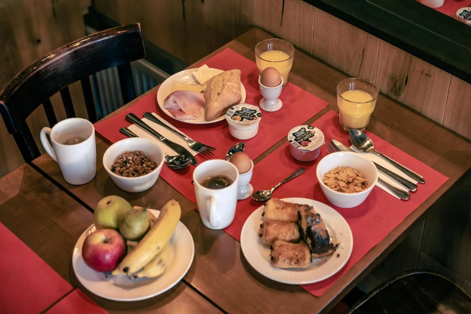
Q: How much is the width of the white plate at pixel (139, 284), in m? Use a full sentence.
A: The breadth of the white plate at pixel (139, 284) is about 0.191 metres.
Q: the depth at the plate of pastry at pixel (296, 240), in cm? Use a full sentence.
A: Along the camera's viewing axis, the plate of pastry at pixel (296, 240) is 125.9 centimetres out.
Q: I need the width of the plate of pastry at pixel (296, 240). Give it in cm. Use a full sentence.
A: The plate of pastry at pixel (296, 240) is roughly 19.0 centimetres across.
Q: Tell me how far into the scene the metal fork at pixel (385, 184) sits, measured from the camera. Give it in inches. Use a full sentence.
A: The estimated depth of the metal fork at pixel (385, 184) from the camera is 54.2 inches.
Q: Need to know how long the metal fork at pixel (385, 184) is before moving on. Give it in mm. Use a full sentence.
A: The span of the metal fork at pixel (385, 184) along its longest direction is 183 millimetres.
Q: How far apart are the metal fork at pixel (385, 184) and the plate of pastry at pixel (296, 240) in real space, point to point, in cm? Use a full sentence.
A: Going straight from the metal fork at pixel (385, 184) to the plate of pastry at pixel (296, 240) covers 23.0 centimetres.
